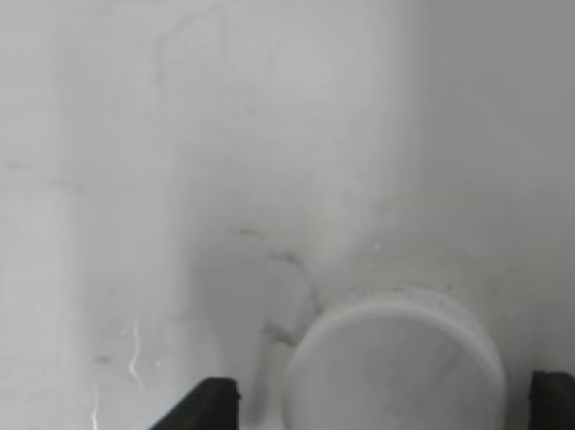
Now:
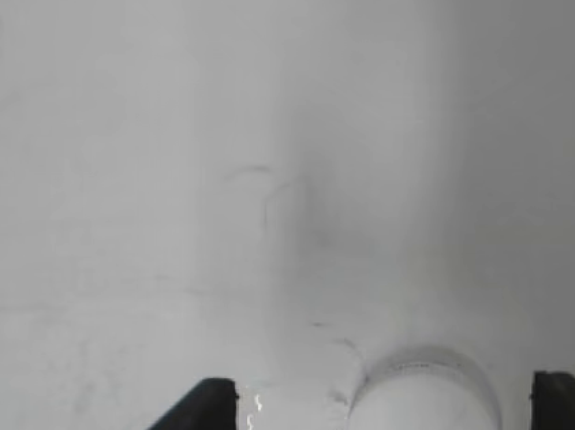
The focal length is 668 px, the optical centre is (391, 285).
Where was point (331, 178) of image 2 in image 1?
[257, 5]
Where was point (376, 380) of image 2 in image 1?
[331, 310]
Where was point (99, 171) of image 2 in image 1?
out of view
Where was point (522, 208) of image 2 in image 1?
[547, 50]
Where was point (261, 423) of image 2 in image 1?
[172, 370]
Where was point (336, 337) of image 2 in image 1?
[273, 249]
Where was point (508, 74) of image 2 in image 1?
out of view
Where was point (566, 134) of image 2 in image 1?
out of view
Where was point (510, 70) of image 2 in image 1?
out of view
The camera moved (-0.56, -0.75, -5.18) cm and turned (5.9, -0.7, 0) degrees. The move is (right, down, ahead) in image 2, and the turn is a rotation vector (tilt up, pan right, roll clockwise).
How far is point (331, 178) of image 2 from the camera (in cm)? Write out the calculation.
Same point in image 1: (257, 5)
Lens distortion: small
Without the rotation = (257, 5) rotated by (-5.9, 0.7, 0) degrees = (270, 83)
Parallax in y = 83 − 178 = -95 px
Pixels from centre = 83 − 285 = -202 px
Depth = (focal length × move down − pixels from centre × move ahead) ÷ parallax = (668 × (-0.75) − (-202) × (-5.18)) ÷ (-95) = (-501 − 1046.36) ÷ (-95) = -1547.36 ÷ (-95) = 16.3 cm
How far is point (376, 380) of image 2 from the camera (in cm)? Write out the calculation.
Same point in image 1: (331, 310)
Lens distortion: small
Without the rotation = (331, 310) rotated by (-5.9, 0.7, 0) degrees = (339, 379)
Parallax in x = 339 − 376 = -37 px
Pixels from centre = 339 − 391 = -52 px
Depth = (focal length × move right − pixels from centre × move ahead) ÷ parallax = (668 × (-0.56) − (-52) × (-5.18)) ÷ (-37) = (-374.08 − 269.36) ÷ (-37) = -643.44 ÷ (-37) = 17.4 cm
